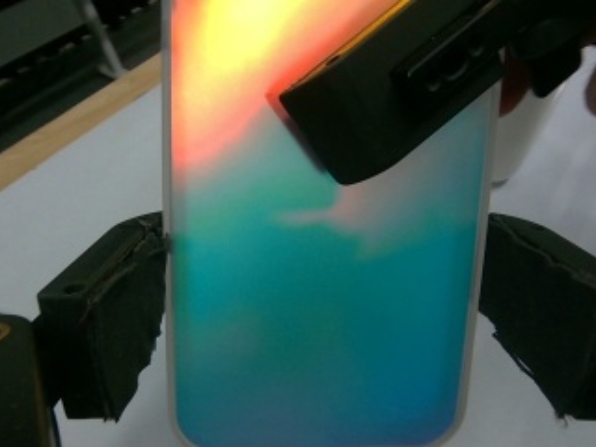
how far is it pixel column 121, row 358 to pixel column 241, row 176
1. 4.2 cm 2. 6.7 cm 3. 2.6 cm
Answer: 1
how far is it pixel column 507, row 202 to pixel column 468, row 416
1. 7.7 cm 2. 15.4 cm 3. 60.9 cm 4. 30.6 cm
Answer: 2
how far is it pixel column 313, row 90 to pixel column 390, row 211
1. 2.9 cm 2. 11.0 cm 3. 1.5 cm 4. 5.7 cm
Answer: 1
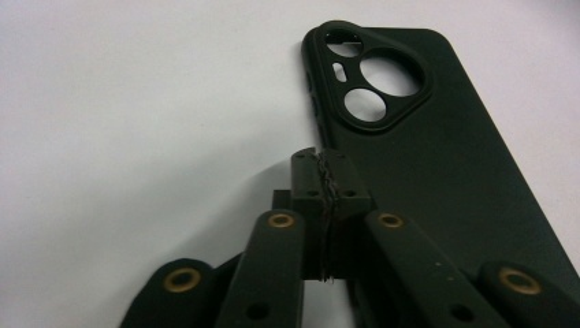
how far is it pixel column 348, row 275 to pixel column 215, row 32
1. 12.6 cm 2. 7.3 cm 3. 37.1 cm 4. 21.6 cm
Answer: 1
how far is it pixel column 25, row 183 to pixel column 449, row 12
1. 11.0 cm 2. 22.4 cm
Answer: 2
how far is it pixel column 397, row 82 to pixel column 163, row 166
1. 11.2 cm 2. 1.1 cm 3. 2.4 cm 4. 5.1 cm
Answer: 1
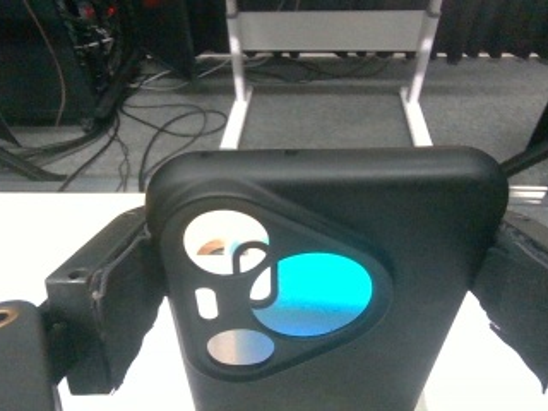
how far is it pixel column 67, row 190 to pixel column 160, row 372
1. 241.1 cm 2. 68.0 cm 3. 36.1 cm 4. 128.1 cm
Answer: 4
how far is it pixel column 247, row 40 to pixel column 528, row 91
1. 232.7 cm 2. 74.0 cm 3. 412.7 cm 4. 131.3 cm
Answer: 4
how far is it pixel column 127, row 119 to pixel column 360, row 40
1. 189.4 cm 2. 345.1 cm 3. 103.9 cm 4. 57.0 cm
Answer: 3
